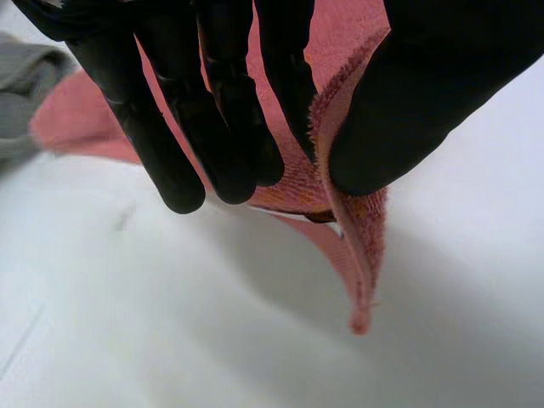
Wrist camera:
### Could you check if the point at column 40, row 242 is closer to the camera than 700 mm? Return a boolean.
True

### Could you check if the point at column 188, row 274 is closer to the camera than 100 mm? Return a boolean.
False

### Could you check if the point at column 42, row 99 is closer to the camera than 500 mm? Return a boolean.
True

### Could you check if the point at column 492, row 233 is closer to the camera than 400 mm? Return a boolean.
True

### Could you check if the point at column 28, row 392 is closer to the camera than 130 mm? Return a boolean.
False

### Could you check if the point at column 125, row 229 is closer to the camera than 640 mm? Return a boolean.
True

